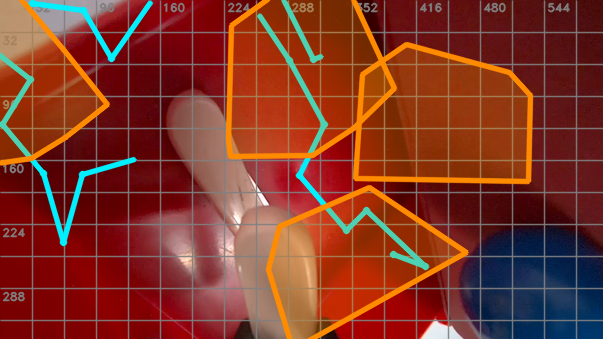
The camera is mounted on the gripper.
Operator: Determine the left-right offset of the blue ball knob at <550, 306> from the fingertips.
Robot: right 5.7cm
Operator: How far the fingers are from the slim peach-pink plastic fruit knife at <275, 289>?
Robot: roughly 2.5cm
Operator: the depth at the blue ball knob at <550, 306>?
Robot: roughly 5.6cm
